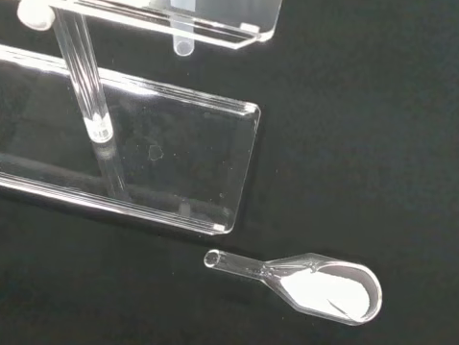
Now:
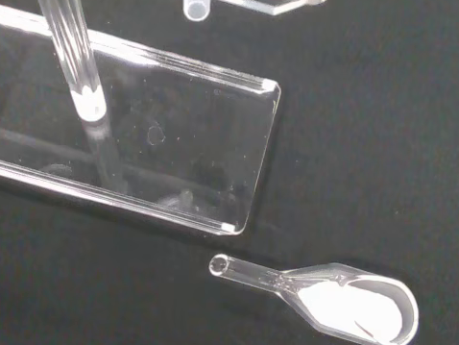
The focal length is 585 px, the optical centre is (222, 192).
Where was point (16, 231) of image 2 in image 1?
[40, 236]
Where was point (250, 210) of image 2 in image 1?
[237, 213]
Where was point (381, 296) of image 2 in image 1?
[351, 280]
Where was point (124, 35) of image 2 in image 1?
[126, 70]
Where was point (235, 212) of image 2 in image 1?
[225, 215]
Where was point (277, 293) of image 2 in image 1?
[262, 280]
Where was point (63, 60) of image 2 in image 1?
[78, 92]
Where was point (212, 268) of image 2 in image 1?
[206, 261]
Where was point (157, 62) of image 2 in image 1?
[154, 92]
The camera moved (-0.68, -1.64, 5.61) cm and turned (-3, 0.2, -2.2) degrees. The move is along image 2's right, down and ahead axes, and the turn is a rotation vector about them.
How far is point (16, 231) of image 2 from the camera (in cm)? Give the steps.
In image 1: (40, 236)
Lens distortion: small
Without the rotation = (40, 236) rotated by (3, -0.2, 2.2) degrees = (37, 198)
Parallax in y = 198 - 231 = -33 px
Pixels from centre = 198 - 192 = 6 px
Depth = (focal length * move down - pixels from centre * move ahead) / parallax = (585 * (-1.64) - 6 * 5.61) / (-33) = (-959.4 - 33.66) / (-33) = -993.06 / (-33) = 30.1 cm
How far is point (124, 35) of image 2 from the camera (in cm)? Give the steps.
In image 1: (126, 70)
Lens distortion: small
Without the rotation = (126, 70) rotated by (3, -0.2, 2.2) degrees = (128, 34)
Parallax in x = 128 - 124 = 4 px, too small to triangulate
Estimated depth: about 34.9 cm
